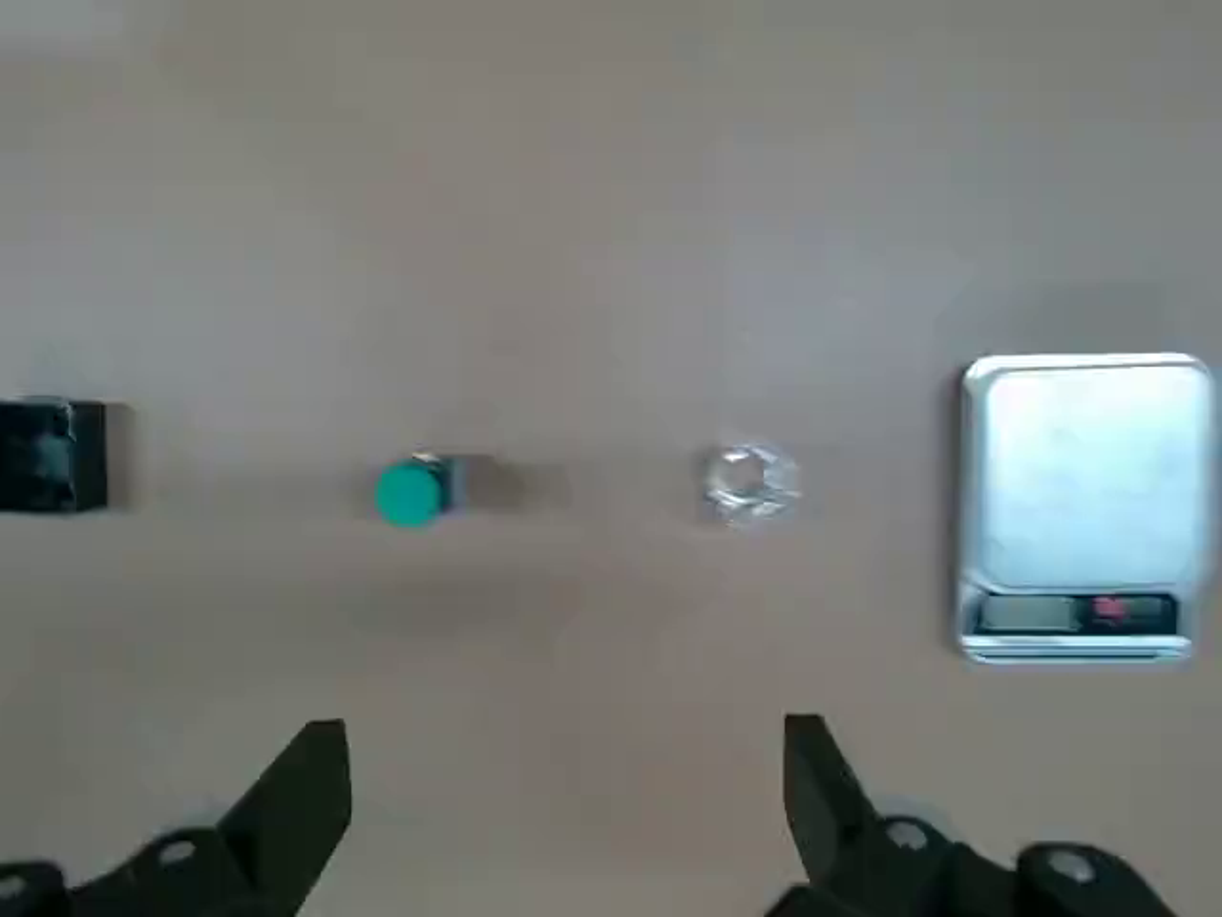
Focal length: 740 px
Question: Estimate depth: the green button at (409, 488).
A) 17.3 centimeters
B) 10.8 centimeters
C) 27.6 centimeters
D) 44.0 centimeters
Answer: D)

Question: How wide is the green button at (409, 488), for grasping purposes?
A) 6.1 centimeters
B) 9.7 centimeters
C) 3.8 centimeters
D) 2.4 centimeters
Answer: C)

